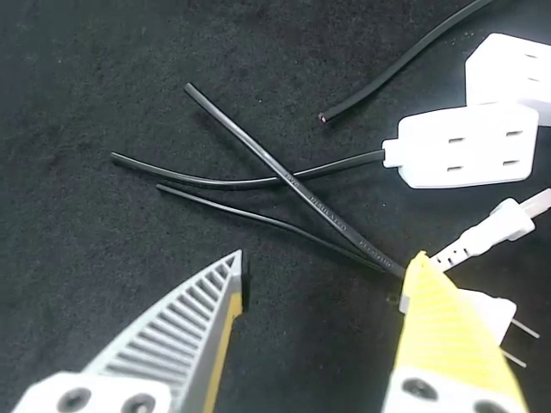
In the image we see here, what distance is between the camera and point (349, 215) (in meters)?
0.17

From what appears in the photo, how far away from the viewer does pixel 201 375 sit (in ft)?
0.28

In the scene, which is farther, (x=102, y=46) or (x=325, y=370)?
(x=102, y=46)

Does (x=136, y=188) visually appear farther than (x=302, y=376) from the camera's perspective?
Yes

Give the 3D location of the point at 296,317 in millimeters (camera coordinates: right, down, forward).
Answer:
(12, 48, 163)

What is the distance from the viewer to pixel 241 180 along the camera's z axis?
180mm

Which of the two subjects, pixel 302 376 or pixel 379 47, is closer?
pixel 302 376

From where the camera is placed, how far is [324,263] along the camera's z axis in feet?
0.55

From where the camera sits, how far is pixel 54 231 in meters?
0.18

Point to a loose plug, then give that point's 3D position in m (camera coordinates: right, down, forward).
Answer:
(495, 317), at (0.085, 0.043, 0.147)

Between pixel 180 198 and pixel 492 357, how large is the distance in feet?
0.44

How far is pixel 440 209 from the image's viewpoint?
172 millimetres

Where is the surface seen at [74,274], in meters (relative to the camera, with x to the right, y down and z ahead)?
(-0.085, 0.032, 0.174)

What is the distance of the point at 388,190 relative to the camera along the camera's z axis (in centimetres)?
17.6

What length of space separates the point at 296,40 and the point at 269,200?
0.283 feet

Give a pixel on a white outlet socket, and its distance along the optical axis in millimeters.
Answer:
(465, 151), 156 millimeters

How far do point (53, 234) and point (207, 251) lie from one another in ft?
0.23

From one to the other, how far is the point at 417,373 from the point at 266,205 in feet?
0.35

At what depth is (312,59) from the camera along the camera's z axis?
0.20 meters
